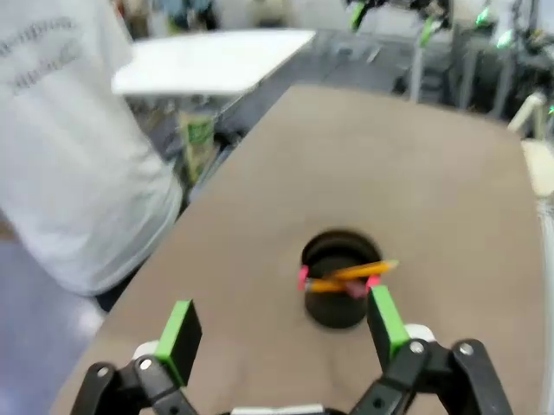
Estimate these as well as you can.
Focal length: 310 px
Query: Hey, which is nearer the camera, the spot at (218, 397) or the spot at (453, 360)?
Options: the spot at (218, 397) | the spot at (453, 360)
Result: the spot at (453, 360)
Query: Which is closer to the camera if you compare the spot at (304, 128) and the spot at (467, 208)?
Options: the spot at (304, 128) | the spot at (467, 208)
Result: the spot at (467, 208)
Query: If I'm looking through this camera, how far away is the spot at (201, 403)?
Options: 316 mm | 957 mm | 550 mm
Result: 316 mm
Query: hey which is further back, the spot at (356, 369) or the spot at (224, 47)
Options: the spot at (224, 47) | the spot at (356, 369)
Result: the spot at (224, 47)
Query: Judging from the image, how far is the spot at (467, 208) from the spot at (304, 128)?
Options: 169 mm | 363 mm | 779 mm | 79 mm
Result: 363 mm
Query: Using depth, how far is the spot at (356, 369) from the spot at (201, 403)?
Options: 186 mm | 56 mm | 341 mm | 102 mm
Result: 186 mm
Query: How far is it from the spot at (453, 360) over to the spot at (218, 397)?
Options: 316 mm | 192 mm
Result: 316 mm
